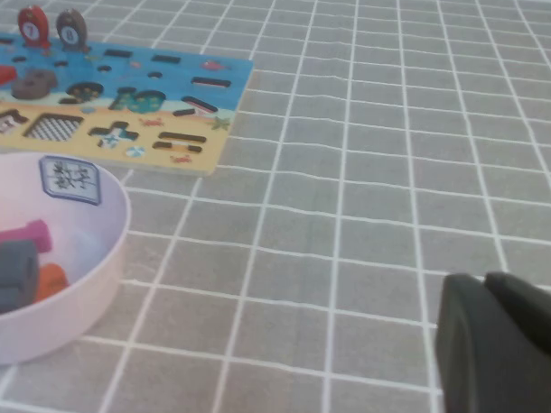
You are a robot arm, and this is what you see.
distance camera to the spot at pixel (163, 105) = 40.1 centimeters
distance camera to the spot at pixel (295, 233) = 30.8 centimeters
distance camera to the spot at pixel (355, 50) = 49.9 centimeters
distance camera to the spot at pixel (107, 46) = 47.0 centimeters
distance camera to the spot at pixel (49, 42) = 44.7 centimeters
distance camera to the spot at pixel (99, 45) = 47.1 centimeters
